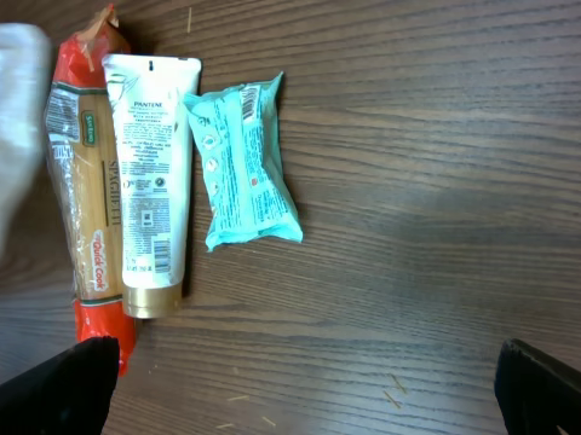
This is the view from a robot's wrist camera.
Is the spot at (425, 312) out past 100 millimeters from the camera? Return a boolean.
Answer: True
What's the depth of the spot at (469, 312) in this frame?
Answer: 268 millimeters.
Please give distance of the spot at (541, 387) from the spot at (469, 312).
Answer: 210 millimeters.
So how far away from us is the spot at (119, 284) in this picture?
Answer: 336 millimeters.
Of the two, the spot at (28, 224) and the spot at (355, 384), which one is farther back?
Answer: The spot at (28, 224).
depth from camera for the spot at (154, 120)
Answer: 315 millimeters.
